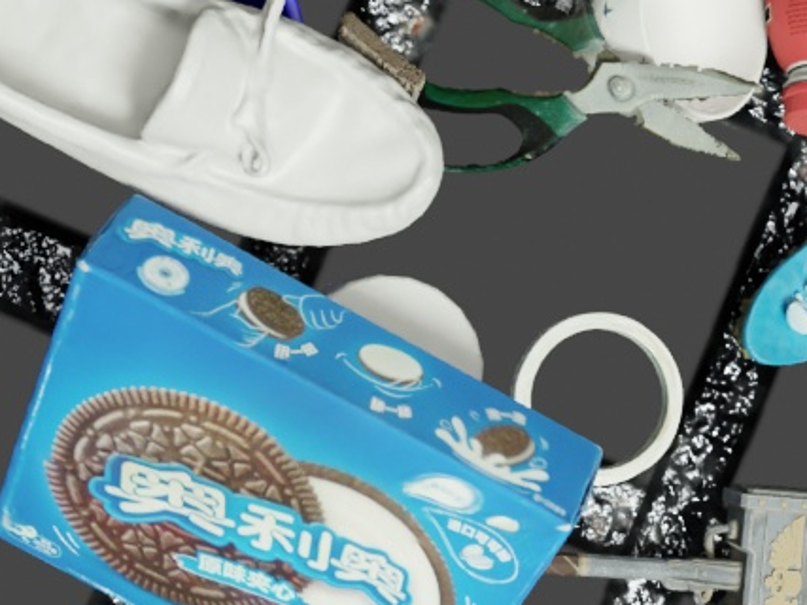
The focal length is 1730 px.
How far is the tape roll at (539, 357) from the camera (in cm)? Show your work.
Edge pixels: (548, 328), (666, 453)
Actual span ≈ 9.3 cm
Span in pixels = √((666 − 548)² + (453 − 328)²) = 172 px
Distance = focal length × actual span ÷ span in pixels = 1730 × 9.3 ÷ 172 = 93.5 cm
